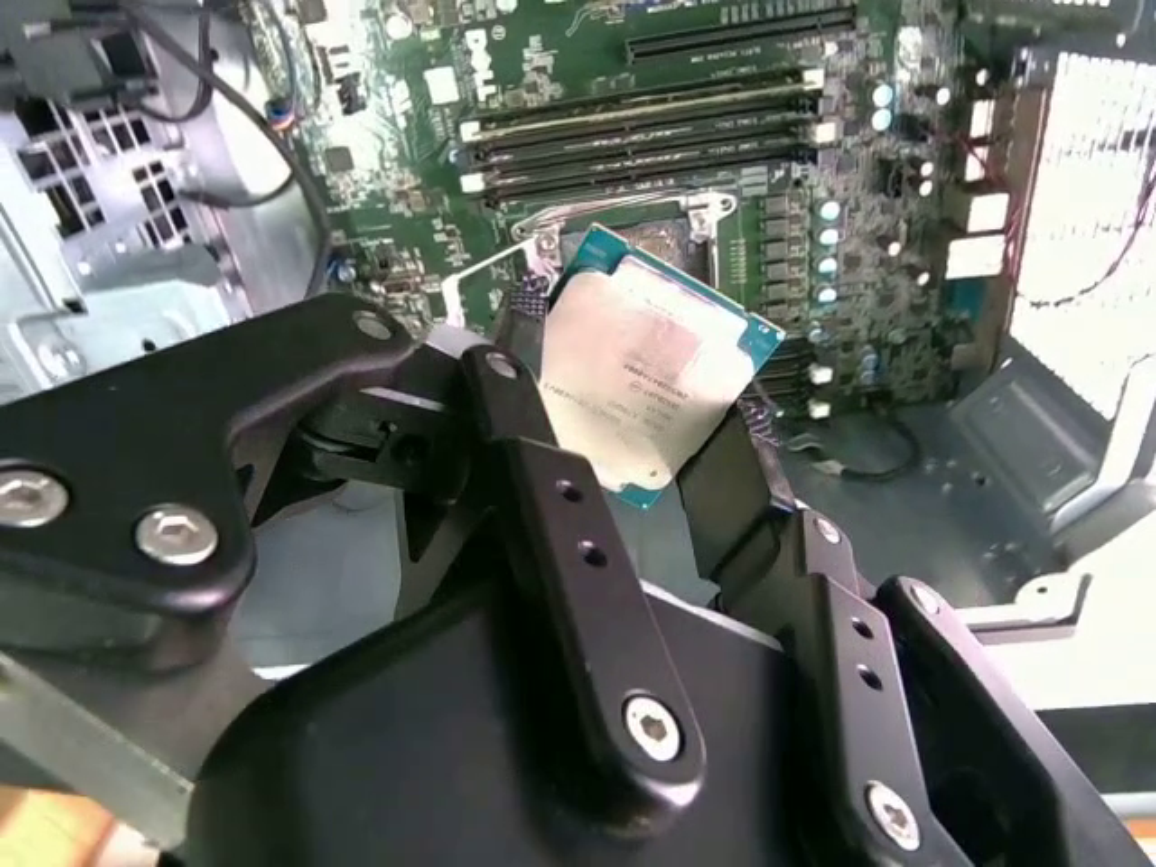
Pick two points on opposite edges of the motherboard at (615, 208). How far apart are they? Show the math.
True size ≈ 28.0 cm
Opposite edges: (329, 208), (945, 208)
Apparent size = 945 − 329 = 616 px
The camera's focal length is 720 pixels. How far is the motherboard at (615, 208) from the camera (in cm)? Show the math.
Distance = focal length × true size ÷ apparent size = 720 × 28.0 ÷ 616 = 32.7 cm
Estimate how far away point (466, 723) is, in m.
0.06
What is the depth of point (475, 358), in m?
0.11
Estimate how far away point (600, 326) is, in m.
0.14
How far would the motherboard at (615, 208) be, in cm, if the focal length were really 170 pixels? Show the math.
Distance = focal length × true size ÷ apparent size = 170 × 28.0 ÷ 616 = 7.7 cm
